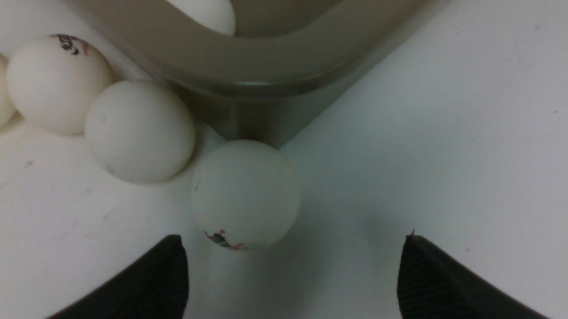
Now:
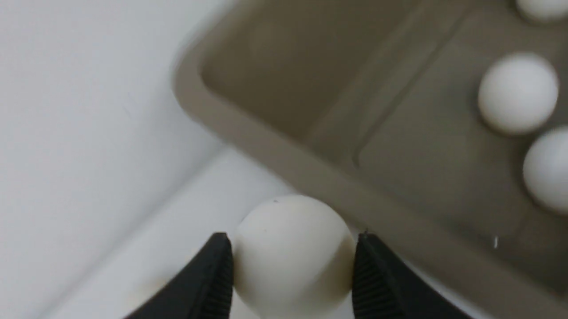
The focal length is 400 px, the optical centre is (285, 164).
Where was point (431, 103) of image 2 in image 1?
out of view
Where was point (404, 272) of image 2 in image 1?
on the gripper
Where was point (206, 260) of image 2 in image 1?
on the gripper
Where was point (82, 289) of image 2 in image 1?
out of view
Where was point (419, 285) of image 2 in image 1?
on the gripper
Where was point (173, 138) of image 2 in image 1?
out of view
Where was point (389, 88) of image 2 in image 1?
out of view
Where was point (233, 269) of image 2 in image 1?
on the gripper
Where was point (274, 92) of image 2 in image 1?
out of view
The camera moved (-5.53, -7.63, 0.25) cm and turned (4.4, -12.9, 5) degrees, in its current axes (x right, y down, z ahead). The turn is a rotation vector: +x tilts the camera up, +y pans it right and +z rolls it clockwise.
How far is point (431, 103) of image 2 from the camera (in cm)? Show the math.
Match in image 1: out of view, so can't triangulate
Depth by eye ≈ 25.2 cm
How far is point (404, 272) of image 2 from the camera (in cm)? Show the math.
Match in image 1: it moves with the camera, so can't triangulate
Depth by eye ≈ 9.2 cm
